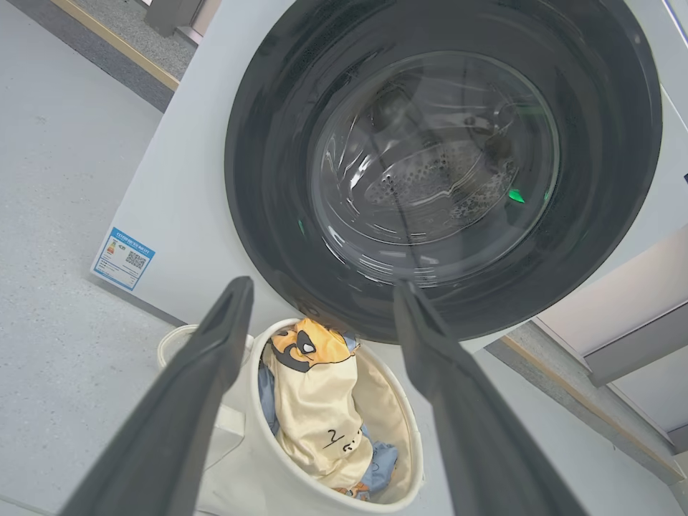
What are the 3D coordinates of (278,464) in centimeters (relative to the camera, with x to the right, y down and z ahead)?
(-7.4, 23.3, 39.8)

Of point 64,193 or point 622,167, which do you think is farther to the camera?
point 64,193

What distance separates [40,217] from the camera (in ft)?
1.922

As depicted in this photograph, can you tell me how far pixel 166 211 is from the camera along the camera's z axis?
47.9cm

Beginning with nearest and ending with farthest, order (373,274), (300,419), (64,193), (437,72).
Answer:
(437,72) → (300,419) → (373,274) → (64,193)

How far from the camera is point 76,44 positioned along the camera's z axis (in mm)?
967

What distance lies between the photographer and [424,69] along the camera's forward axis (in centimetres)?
37.7

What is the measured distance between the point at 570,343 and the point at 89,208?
90.06 inches

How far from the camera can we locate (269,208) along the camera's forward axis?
445mm

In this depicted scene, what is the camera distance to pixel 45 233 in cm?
57.7

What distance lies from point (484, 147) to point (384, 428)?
1.517 feet

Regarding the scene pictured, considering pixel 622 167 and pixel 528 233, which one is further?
pixel 528 233

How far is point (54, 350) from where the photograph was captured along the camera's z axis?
483 mm

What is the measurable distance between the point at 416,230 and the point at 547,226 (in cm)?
16.9

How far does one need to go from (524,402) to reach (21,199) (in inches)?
69.45

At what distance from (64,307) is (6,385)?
13.5cm

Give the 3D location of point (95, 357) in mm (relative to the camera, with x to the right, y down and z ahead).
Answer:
(-370, 150, 513)

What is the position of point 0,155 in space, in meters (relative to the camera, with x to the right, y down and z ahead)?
(-0.632, -0.188, 0.604)

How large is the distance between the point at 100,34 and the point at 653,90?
127.2cm

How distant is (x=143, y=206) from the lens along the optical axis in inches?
18.76

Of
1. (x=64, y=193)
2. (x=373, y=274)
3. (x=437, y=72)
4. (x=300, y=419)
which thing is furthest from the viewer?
(x=64, y=193)

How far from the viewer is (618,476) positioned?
5.510 feet

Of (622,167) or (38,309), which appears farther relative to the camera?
(38,309)
